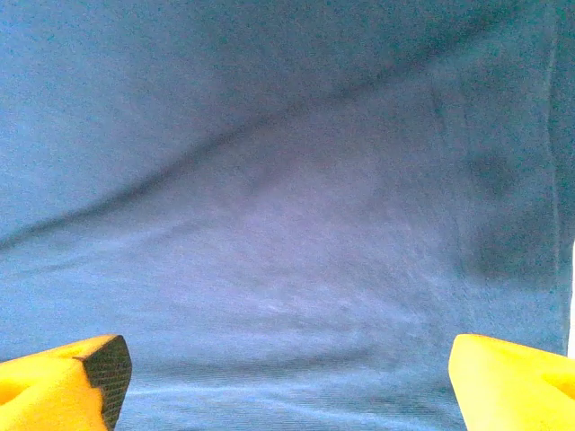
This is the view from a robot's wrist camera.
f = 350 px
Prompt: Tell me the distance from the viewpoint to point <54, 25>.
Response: 114 millimetres

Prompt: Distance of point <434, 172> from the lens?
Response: 107 millimetres

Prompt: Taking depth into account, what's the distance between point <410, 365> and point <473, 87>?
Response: 100 millimetres

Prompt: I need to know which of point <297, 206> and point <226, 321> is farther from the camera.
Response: point <226, 321>

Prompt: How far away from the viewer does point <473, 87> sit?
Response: 96 millimetres

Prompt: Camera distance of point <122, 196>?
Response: 134 millimetres

